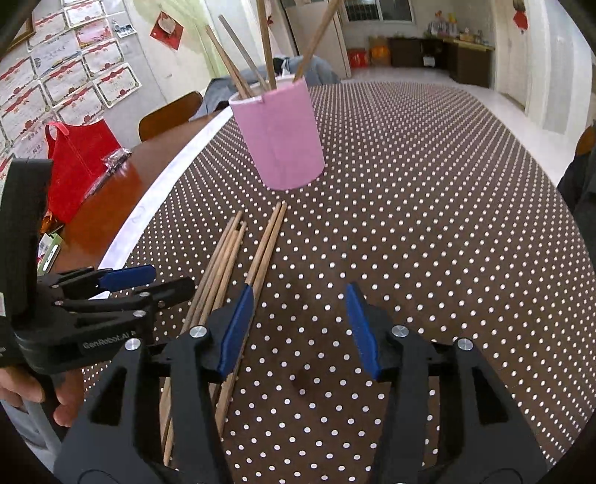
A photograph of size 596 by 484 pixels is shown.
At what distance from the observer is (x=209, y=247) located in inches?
8.93

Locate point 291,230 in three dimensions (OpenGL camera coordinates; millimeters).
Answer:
(-7, 1, -215)

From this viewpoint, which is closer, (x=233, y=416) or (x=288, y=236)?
(x=233, y=416)

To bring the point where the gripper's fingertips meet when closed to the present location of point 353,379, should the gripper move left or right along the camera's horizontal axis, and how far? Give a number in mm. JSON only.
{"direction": "right", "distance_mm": 33}

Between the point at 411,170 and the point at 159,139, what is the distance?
0.752 metres

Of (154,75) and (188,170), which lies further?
(154,75)

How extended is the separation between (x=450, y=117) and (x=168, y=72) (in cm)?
176.4

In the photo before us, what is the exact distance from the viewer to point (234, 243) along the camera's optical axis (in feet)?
0.717

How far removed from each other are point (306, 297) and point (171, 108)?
1.015m

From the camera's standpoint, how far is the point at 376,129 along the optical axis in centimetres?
30.3

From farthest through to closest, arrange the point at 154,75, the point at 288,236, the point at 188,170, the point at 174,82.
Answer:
the point at 174,82
the point at 154,75
the point at 188,170
the point at 288,236

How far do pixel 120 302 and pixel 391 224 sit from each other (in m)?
0.212

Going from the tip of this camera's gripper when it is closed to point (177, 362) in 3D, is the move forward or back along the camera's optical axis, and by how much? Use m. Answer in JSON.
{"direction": "back", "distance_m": 0.071}

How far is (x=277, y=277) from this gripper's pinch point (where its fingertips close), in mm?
59

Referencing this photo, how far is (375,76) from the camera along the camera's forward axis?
276.6 cm

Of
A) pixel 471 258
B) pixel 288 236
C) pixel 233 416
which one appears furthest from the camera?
pixel 288 236

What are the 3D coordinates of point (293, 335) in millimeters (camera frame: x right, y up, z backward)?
(-4, -73, -149)

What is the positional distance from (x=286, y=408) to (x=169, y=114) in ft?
3.532

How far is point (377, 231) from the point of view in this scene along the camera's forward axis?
0.622 feet

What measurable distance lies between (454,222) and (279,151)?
181mm

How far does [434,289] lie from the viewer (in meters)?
0.142

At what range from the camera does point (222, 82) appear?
25.53 inches

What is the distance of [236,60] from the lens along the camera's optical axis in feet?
5.590

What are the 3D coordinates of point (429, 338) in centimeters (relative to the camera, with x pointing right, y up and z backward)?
(8.6, -7.1, -12.1)

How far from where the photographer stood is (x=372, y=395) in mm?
109

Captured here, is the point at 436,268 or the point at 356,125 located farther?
the point at 356,125

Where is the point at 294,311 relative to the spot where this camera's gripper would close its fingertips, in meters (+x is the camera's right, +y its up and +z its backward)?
(-0.004, -0.022, -0.033)
